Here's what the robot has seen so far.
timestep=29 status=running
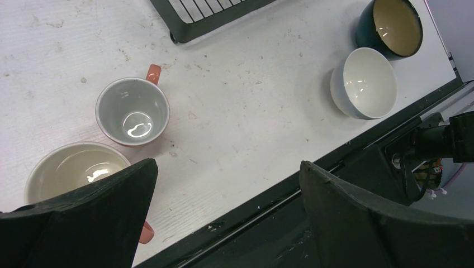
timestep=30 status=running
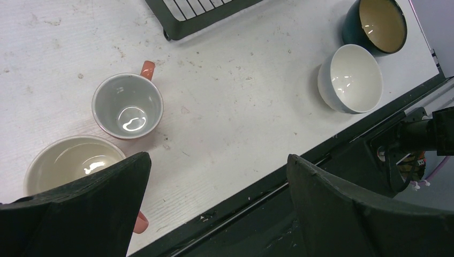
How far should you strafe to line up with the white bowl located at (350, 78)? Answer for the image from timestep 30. 9.2 inches right
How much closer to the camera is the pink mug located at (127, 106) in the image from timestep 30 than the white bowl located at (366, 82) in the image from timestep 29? 4.5 inches
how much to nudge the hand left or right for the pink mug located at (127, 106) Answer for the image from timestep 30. 5.0 inches left
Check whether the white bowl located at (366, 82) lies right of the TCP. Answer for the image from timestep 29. yes
